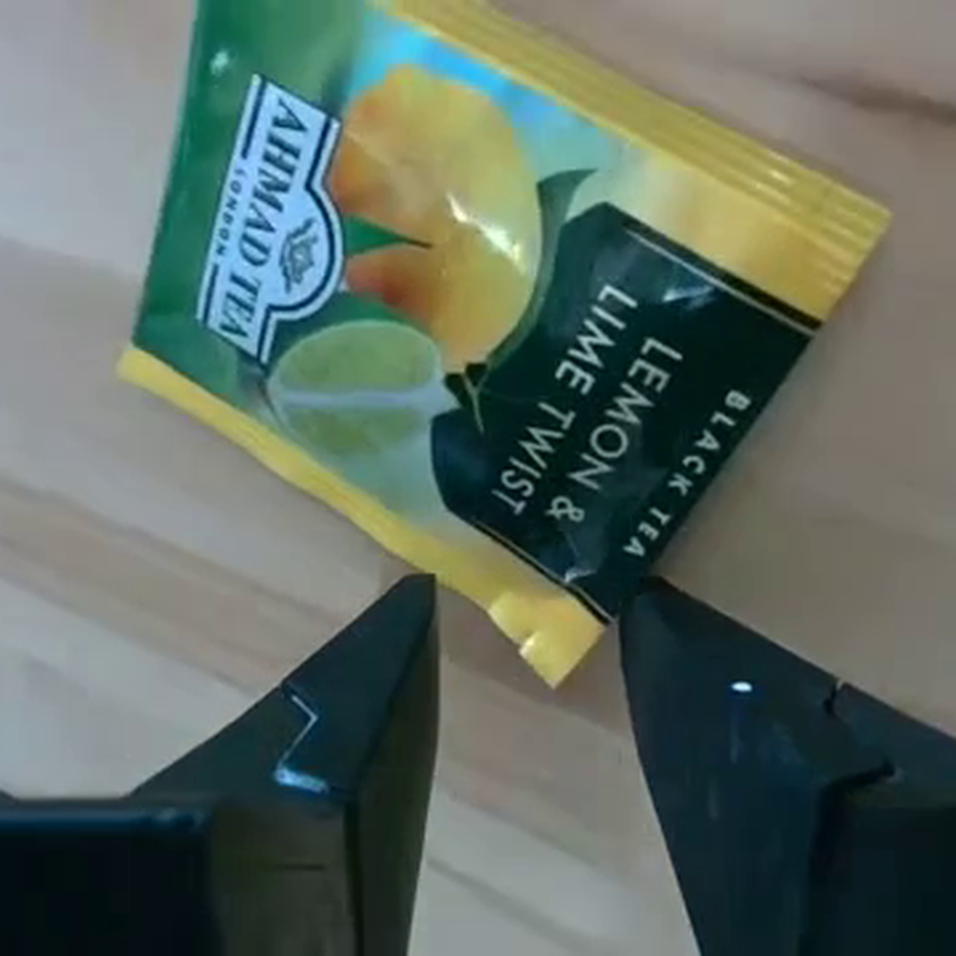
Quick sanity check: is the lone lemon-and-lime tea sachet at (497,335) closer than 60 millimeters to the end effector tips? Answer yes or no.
yes
